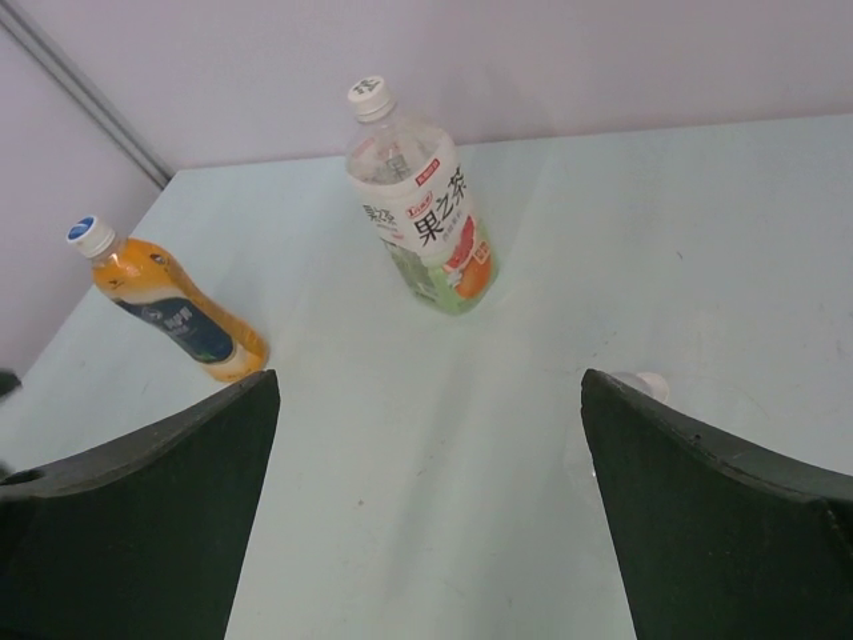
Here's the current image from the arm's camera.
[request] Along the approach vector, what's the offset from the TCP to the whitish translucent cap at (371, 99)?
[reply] Approx. 265 mm
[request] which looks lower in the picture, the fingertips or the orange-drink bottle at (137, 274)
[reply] The fingertips
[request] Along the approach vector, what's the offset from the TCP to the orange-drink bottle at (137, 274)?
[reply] Approx. 223 mm
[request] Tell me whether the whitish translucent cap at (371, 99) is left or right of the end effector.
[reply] Left
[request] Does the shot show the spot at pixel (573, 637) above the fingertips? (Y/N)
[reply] N
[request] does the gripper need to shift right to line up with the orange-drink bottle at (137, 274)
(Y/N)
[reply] N
